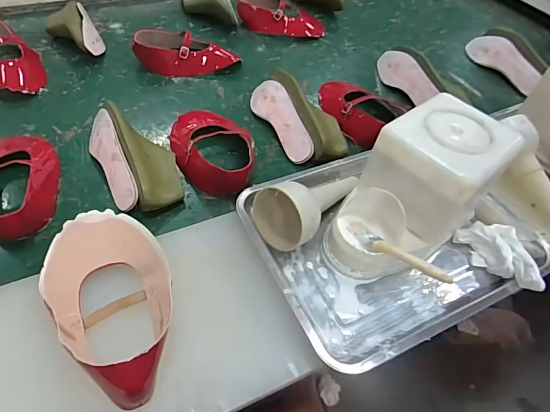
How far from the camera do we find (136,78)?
0.863 m

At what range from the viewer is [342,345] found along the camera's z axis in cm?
48.8

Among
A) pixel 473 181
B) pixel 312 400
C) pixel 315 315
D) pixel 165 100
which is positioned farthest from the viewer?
pixel 165 100

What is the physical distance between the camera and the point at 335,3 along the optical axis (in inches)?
44.18

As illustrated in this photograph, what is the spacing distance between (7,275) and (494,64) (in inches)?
47.73

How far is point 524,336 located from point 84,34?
1544mm

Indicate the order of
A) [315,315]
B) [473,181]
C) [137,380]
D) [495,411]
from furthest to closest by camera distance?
[495,411] → [315,315] → [473,181] → [137,380]

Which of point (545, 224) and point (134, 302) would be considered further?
point (545, 224)

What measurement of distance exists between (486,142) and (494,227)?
0.527ft

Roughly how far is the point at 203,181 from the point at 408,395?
966 mm

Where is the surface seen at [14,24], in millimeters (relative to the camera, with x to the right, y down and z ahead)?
(-684, -475, 940)

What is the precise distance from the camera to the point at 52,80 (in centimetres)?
81.8

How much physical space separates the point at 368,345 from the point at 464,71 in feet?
3.056

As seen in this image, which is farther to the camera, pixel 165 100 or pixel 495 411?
pixel 495 411

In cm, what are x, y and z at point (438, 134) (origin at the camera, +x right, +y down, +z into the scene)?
(20.6, -9.1, 51.1)

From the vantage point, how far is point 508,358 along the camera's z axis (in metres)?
1.330

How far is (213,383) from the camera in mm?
437

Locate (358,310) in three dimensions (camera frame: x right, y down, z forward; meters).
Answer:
(0.106, 0.133, 0.518)

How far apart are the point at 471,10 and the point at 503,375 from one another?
3.891 feet

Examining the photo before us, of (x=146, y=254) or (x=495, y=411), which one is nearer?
(x=146, y=254)

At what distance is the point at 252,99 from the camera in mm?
841

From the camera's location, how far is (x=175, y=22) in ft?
3.441

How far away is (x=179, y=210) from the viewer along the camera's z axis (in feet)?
2.141
